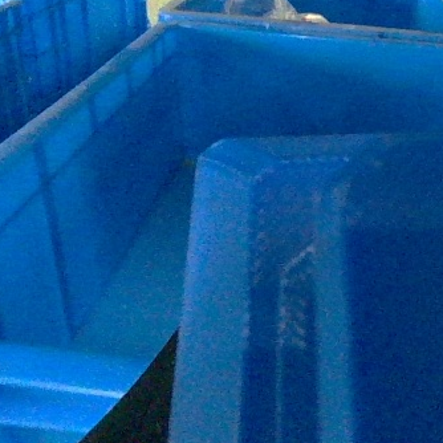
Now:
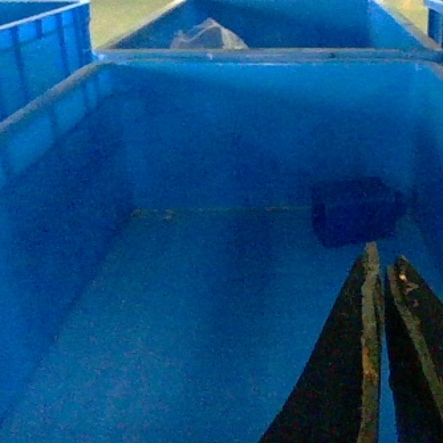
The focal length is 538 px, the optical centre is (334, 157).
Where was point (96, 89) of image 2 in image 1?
[162, 49]
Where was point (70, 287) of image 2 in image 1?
[132, 224]
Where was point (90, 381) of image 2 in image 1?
[148, 307]
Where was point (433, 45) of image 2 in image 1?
out of view
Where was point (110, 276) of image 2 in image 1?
[164, 218]
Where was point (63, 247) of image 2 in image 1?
[128, 189]
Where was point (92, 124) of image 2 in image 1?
[157, 80]
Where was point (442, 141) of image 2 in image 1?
out of view
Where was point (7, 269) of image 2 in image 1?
[88, 206]
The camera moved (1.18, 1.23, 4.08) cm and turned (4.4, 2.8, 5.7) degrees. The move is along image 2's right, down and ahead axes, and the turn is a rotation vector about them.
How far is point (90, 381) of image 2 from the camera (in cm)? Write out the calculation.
Match in image 1: (148, 307)
Lens distortion: small
Corrected for the turn = (148, 307) rotated by (-4.4, -2.8, -5.7) degrees = (131, 376)
Disparity in x = 131 - 90 = 41 px
Pixels from centre = 131 - 334 = -203 px
Depth = (focal length * move right - pixels from centre * move ahead) / disparity = (538 * 1.18 - (-203) * 4.08) / 41 = (634.84 - (-828.24)) / 41 = 1463.08 / 41 = 35.7 cm
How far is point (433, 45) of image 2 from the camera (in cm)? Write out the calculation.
Match in image 1: out of view, so can't triangulate
Estimated depth ~ 55.8 cm
